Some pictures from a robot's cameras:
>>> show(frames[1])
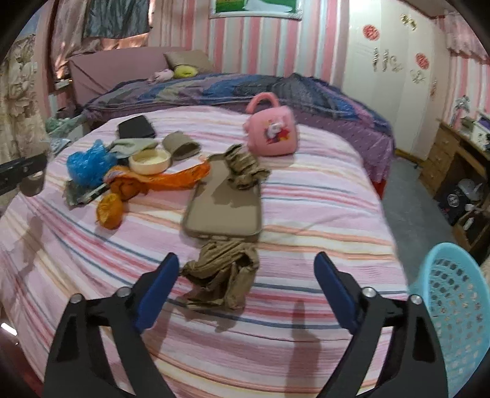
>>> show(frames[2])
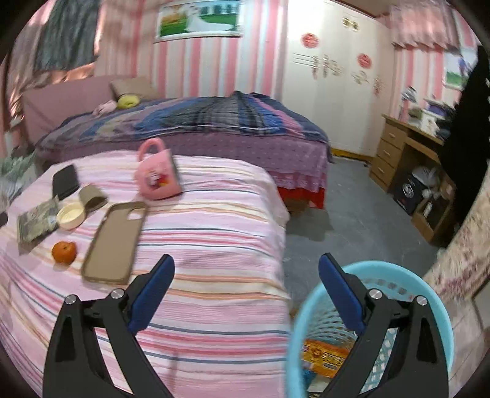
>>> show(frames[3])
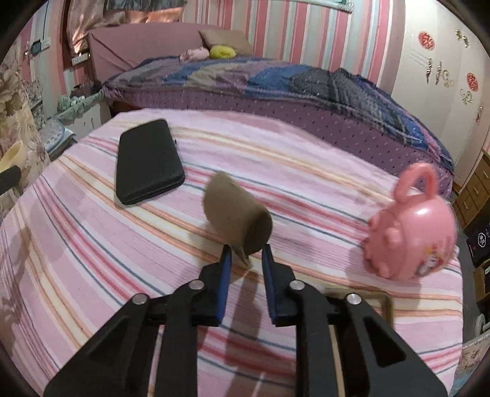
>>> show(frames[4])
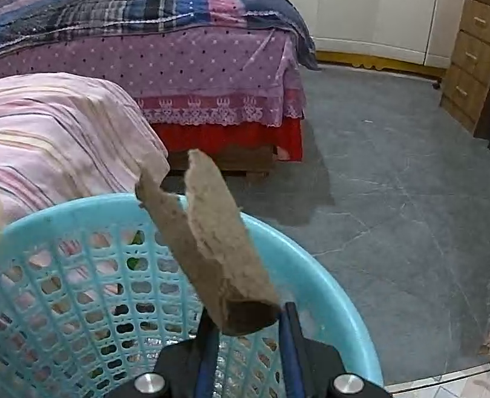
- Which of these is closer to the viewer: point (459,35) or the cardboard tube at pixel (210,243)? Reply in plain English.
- Weighing point (459,35) against the cardboard tube at pixel (210,243) for camera distance, the nearer is the cardboard tube at pixel (210,243).
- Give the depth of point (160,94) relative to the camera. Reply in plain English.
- Point (160,94) is at a depth of 90.8 cm.
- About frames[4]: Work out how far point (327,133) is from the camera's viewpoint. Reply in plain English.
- The camera is separated from point (327,133) by 145.1 cm.
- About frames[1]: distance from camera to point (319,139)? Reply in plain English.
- The estimated depth of point (319,139) from the camera is 34.1 cm.
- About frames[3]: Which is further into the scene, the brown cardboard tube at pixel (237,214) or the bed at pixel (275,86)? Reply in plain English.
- From the camera's viewpoint, the farther of the brown cardboard tube at pixel (237,214) and the bed at pixel (275,86) is the bed.
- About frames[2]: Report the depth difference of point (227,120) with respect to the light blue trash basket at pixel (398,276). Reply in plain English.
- The distance from the camera to point (227,120) minus the distance to the light blue trash basket at pixel (398,276) comes out to 65.4 cm.
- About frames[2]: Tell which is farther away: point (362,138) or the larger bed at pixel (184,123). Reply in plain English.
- Between point (362,138) and the larger bed at pixel (184,123), the one lying at greater depth is point (362,138).
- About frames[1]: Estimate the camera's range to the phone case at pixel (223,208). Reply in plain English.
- The phone case at pixel (223,208) is at a depth of 19.3 cm.
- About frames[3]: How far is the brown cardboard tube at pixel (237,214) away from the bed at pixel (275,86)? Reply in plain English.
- The brown cardboard tube at pixel (237,214) and the bed at pixel (275,86) are 68.9 cm apart.
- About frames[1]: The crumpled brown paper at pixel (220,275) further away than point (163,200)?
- No.
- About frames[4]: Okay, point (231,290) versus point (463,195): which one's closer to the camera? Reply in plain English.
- Comparing point (231,290) and point (463,195), the smaller distance from the camera belongs to point (231,290).
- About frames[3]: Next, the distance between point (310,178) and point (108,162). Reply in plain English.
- The Euclidean distance from point (310,178) to point (108,162) measures 26.8 cm.
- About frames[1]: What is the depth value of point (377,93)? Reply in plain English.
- The distance from the camera to point (377,93) is 149.5 cm.
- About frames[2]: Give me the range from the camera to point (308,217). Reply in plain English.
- In camera coordinates, point (308,217) has a depth of 110.9 cm.
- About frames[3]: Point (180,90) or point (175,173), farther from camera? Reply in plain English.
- Between point (180,90) and point (175,173), the object deeper in the scene is point (180,90).
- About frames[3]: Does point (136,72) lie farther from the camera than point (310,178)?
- Yes.
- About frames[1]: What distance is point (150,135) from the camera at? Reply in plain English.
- The range from the camera to point (150,135) is 33.1 cm.
